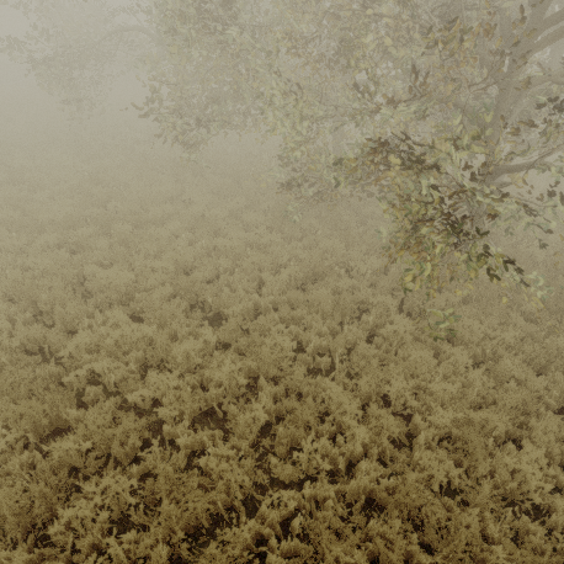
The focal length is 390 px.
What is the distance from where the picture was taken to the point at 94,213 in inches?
460

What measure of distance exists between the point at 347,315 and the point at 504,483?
4030 mm

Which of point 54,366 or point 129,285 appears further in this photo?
point 129,285

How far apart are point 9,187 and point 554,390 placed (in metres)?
15.0

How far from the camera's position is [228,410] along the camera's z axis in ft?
20.0

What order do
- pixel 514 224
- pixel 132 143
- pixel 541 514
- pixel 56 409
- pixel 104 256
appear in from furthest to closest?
pixel 132 143 > pixel 514 224 > pixel 104 256 > pixel 56 409 > pixel 541 514

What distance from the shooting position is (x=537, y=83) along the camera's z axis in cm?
779

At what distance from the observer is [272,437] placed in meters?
5.94

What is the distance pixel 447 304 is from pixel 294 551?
5881 millimetres

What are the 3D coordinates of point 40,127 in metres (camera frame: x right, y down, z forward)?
(-10.84, -6.86, 18.57)

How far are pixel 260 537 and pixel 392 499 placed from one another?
1.70m

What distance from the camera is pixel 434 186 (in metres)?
5.29

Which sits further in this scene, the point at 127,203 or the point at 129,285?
the point at 127,203

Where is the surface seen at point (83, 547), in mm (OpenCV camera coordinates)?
(-2247, 3017, 4337)

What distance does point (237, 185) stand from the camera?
13896 mm

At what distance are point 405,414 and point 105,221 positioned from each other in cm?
905

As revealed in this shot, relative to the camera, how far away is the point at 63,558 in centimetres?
428

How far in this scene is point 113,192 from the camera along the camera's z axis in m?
12.8

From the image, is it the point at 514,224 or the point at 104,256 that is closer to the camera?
the point at 104,256

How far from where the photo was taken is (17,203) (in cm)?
1150

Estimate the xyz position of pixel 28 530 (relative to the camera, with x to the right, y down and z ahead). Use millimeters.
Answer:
(-3116, 3075, 4758)

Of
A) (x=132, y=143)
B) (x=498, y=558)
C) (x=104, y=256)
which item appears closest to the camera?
(x=498, y=558)

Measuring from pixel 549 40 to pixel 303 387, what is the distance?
735cm
